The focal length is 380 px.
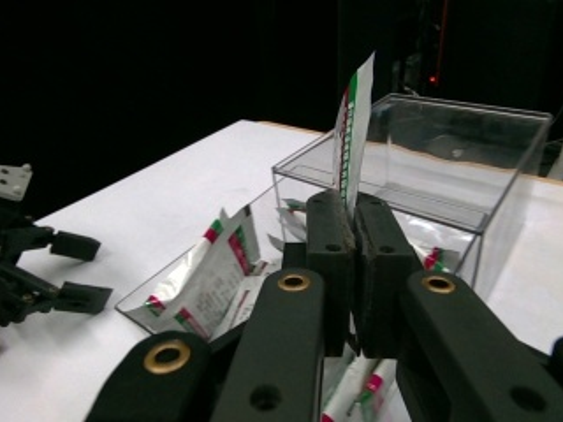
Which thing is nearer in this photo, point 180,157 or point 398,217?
point 398,217

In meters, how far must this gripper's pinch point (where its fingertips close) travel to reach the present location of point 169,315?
0.12

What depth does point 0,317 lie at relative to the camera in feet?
0.98

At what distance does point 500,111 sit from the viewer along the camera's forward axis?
327 mm

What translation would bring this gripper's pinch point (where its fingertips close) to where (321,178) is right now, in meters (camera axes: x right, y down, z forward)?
(0.010, -0.029, 0.156)

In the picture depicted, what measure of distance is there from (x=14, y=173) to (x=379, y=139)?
0.33 m

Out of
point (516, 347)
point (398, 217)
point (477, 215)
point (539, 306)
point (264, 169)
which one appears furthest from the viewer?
point (264, 169)

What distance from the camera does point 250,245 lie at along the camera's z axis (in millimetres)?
248

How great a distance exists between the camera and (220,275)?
22.9 cm

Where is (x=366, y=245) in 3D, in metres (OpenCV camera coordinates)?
(0.019, 0.008, 0.083)

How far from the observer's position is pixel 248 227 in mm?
239

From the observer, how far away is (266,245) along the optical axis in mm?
275

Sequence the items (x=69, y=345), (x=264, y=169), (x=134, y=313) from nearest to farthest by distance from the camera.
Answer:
(x=134, y=313)
(x=69, y=345)
(x=264, y=169)

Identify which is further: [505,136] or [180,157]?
[180,157]

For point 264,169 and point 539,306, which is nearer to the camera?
point 539,306

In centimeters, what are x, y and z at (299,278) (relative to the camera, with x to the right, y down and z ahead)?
(0.4, 1.3, 7.4)

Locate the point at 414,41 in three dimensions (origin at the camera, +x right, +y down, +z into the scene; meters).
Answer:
(0.628, -0.803, 1.755)

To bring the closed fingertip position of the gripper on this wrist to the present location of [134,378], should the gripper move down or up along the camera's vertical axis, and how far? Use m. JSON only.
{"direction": "down", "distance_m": 0.017}

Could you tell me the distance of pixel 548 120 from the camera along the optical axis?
0.30 meters

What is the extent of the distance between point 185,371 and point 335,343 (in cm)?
3.6

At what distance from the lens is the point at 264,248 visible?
0.897 ft

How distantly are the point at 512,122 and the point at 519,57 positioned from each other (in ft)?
4.17

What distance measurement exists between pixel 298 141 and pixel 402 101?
0.23 m

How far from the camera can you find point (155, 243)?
419 millimetres

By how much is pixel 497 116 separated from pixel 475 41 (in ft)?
4.40

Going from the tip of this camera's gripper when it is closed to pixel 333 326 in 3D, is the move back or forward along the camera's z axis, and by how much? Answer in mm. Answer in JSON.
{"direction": "back", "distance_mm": 31}

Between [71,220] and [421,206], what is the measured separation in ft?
1.35
